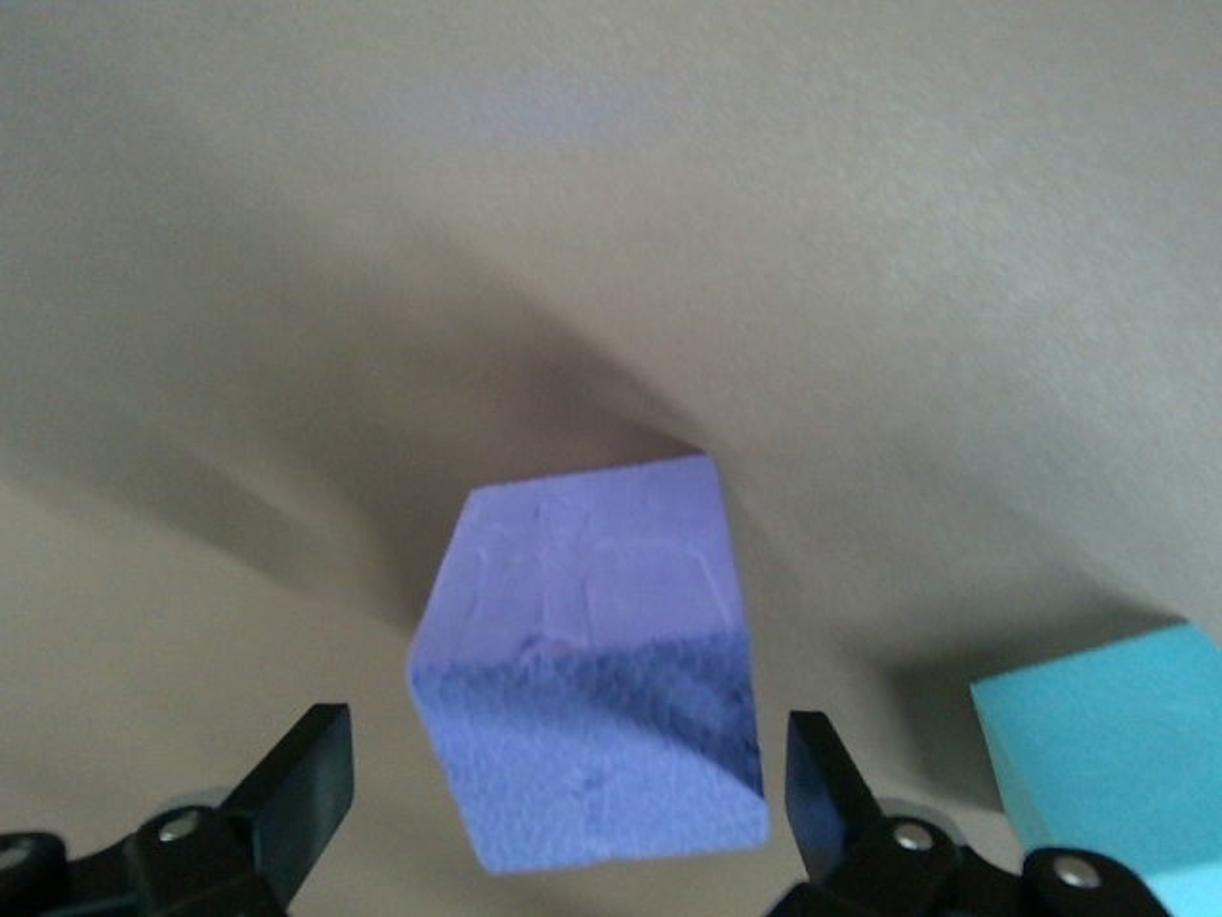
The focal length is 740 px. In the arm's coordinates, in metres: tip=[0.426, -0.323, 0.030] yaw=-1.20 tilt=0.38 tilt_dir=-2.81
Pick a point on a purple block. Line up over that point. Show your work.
Purple block: at (579, 667)
Going straight down, the gripper lands at: (570, 746)
Error right in the picture ≈ 0.005 m
Error up in the picture ≈ 0.044 m
Picture right, in the arm's axes = (cos(yaw), sin(yaw)) = (cos(-1.20), sin(-1.20)) = (0.362, -0.932)
Picture up, in the arm's axes = (-sin(yaw), cos(yaw)) = (0.932, 0.362)
Move = error right × picture right + error up × picture up = 0.005 × (0.362, -0.932) + 0.044 × (0.932, 0.362) = (0.043, 0.011) m
Goal = tip + move = (0.426, -0.323) + (0.043, 0.011) = (0.469, -0.312) m
Distance to move = √(0.043² + 0.011²) = 0.044 m
Already lined up (within 0.02 m)? 0.044 ≥ 0.02, so no
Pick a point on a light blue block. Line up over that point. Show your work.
Light blue block: at (1104, 736)
Going straight down, the gripper lands at: (570, 746)
Error right in the picture ≈ 0.129 m
Error up in the picture ≈ -0.013 m
Picture right, in the arm's axes = (cos(yaw), sin(yaw)) = (cos(-1.20), sin(-1.20)) = (0.362, -0.932)
Picture up, in the arm's axes = (-sin(yaw), cos(yaw)) = (0.932, 0.362)
Move = error right × picture right + error up × picture up = 0.129 × (0.362, -0.932) + (-0.013) × (0.932, 0.362) = (0.035, -0.125) m
Goal = tip + move = (0.426, -0.323) + (0.035, -0.125) = (0.461, -0.448) m
Distance to move = √(0.035² + (-0.125)²) = 0.130 m
Already lined up (within 0.02 m)? 0.130 ≥ 0.02, so no
